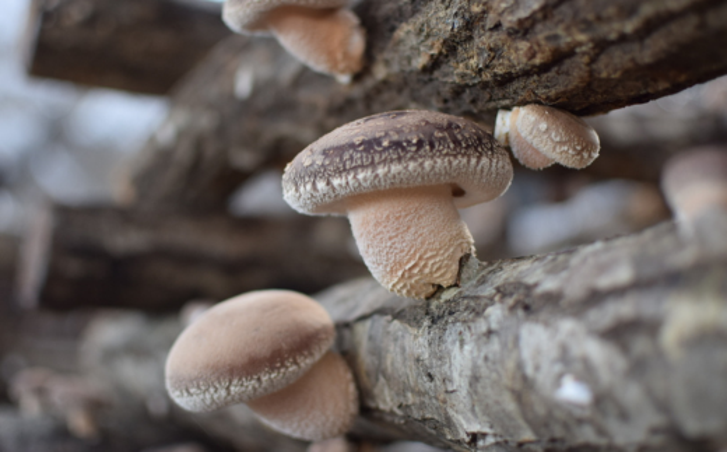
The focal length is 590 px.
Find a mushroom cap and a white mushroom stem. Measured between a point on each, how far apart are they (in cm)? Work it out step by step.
Mushroom cap: at (397, 161), depth ≈ 13.8 cm
White mushroom stem: at (410, 238), depth ≈ 15.6 cm
Offset across the image ≈ 1.9 cm
Depth offset = 15.6 - 13.8 = 1.8 cm
Distance = sqrt(offset across the image^2 + depth offset^2) = sqrt(1.9^2 + 1.8^2) = 2.6 cm
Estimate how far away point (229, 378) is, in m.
0.169
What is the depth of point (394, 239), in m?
0.157
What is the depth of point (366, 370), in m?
0.194
